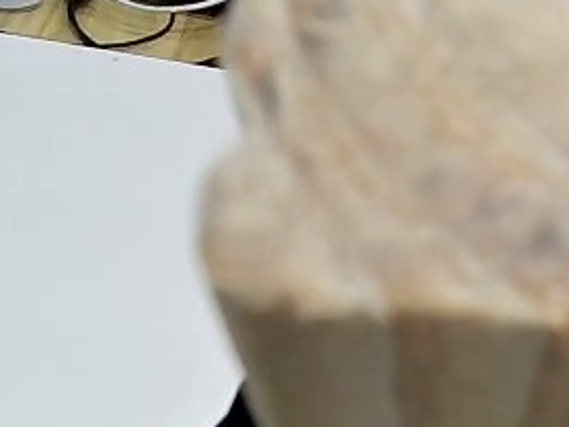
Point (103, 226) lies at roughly 0.337 m from the camera.
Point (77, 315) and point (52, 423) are 0.053 m apart.
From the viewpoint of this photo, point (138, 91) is 0.413 m away.
